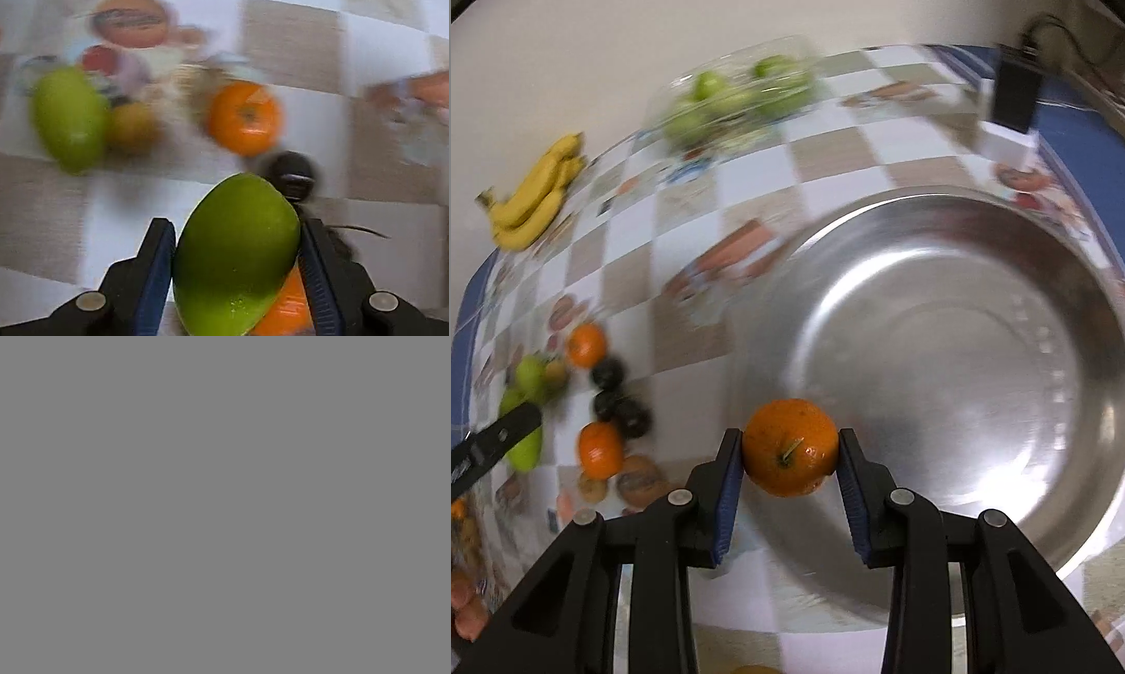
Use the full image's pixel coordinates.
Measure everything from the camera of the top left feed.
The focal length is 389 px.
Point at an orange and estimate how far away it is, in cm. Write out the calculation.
Pixel: (245, 117)
Opposite edges: (206, 111), (282, 127)
Apparent size = √((282 - 206)² + (127 - 111)²) = 78 px
True size ≈ 3.7 cm
Distance = focal length · true size / apparent size = 389 · 3.7 / 78 = 18.5 cm
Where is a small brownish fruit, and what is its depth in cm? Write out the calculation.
Pixel: (133, 129)
Opposite edges: (135, 101), (135, 156)
Apparent size = 156 - 101 = 55 px
True size ≈ 2.7 cm
Distance = focal length · true size / apparent size = 389 · 2.7 / 55 = 19.1 cm
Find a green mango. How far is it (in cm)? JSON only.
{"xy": [236, 259], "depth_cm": 10.2}
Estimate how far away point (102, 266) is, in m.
0.175
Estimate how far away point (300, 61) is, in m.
0.226
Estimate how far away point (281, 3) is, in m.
0.239
